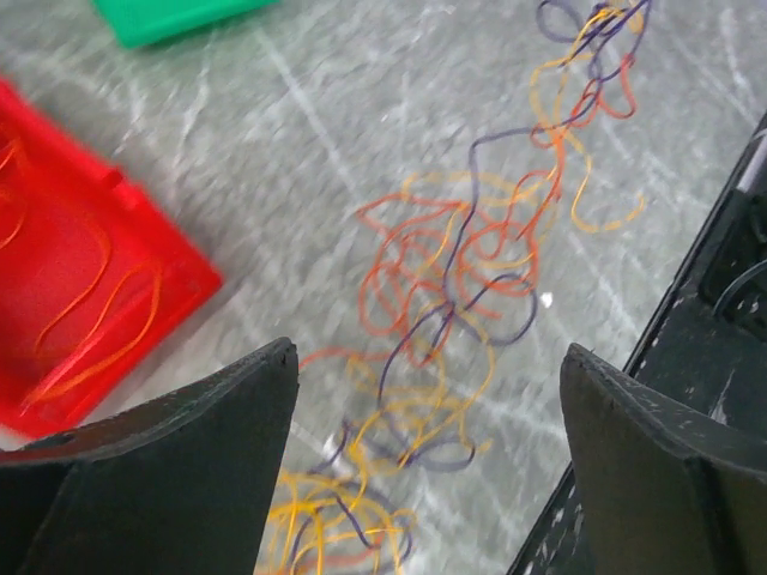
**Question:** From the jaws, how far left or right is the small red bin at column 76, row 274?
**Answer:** Left 8.6 inches.

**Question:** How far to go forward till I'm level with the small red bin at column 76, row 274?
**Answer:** 4.6 inches.

